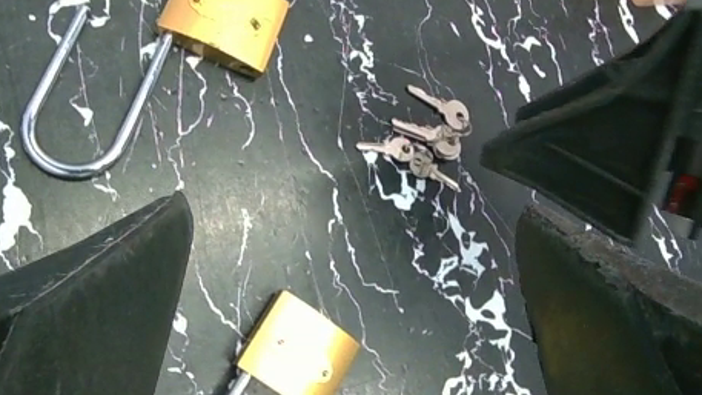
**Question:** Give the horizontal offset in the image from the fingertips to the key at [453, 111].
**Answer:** right 5.9 cm

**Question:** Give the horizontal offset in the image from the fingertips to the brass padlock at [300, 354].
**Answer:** left 2.3 cm

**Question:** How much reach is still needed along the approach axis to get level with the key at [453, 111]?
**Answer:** approximately 16.4 cm

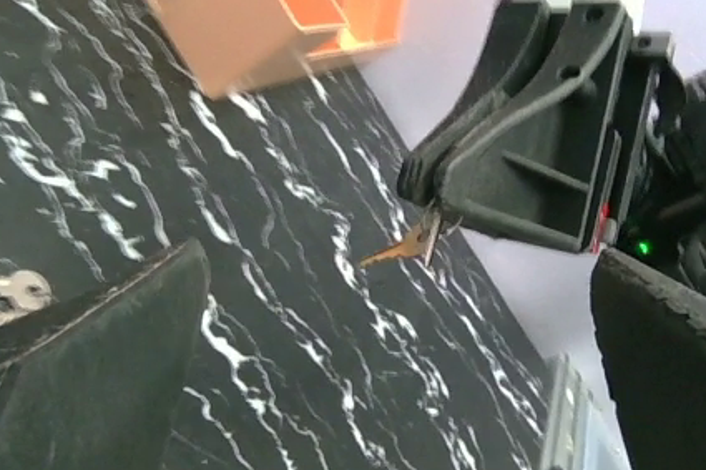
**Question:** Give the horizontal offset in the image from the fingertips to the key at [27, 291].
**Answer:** left 15.9 cm

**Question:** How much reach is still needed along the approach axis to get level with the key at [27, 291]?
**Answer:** approximately 5.9 cm

